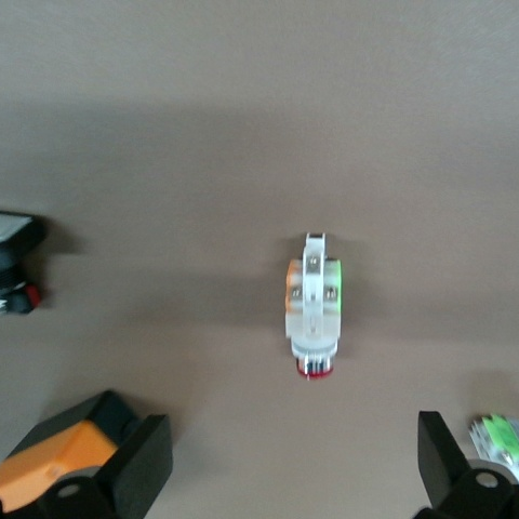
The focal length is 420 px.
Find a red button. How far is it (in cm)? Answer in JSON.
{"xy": [315, 308], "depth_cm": 22.3}
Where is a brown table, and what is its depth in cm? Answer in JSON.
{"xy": [461, 162], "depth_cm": 22.6}
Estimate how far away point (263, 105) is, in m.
0.22
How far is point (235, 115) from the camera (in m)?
0.22
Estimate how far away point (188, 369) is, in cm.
28.4
